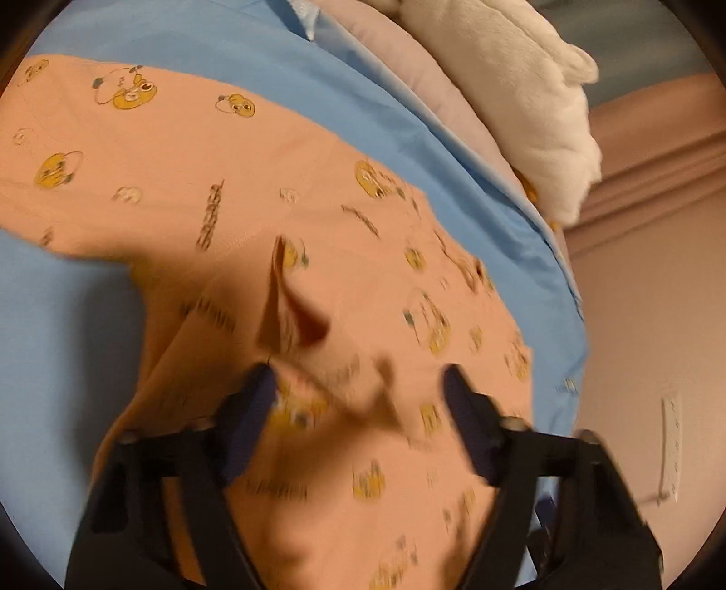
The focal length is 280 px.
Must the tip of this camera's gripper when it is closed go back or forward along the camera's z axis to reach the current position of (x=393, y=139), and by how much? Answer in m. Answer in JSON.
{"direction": "forward", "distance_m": 0.072}

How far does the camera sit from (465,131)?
233mm

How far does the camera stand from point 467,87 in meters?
0.241

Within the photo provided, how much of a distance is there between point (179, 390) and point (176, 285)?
0.118ft

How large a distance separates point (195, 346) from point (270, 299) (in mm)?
33

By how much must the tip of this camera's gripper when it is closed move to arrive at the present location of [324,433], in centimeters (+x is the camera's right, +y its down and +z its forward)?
(-1.5, 1.9, -3.1)

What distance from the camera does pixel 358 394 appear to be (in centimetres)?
11.2

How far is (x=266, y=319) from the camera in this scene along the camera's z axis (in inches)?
3.83

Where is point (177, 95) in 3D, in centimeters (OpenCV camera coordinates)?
(-9.4, -10.2, 8.8)

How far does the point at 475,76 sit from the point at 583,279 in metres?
1.312

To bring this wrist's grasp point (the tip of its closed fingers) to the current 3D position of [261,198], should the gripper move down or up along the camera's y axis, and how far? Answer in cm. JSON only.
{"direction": "up", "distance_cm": 7.8}

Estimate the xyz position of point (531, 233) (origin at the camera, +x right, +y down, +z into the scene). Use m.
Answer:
(0.204, -0.079, 0.291)

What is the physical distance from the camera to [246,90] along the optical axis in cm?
12.0

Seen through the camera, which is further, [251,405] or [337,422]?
[337,422]

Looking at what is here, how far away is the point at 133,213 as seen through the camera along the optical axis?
0.234ft

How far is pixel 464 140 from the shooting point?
231 millimetres

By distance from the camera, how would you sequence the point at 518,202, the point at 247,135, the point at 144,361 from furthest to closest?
the point at 518,202 > the point at 247,135 > the point at 144,361

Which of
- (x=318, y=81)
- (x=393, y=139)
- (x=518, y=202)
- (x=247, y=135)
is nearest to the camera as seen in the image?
(x=247, y=135)

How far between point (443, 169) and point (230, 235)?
0.651ft

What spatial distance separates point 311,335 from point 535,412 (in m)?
0.325

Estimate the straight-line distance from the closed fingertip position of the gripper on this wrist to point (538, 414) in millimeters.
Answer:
304

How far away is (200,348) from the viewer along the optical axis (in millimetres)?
80

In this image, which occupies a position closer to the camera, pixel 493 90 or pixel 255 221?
pixel 255 221

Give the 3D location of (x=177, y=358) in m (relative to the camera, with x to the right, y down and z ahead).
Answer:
(-0.060, 0.020, 0.074)

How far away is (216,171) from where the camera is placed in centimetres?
9.8

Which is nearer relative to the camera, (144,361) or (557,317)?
(144,361)

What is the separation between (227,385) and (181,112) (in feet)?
0.410
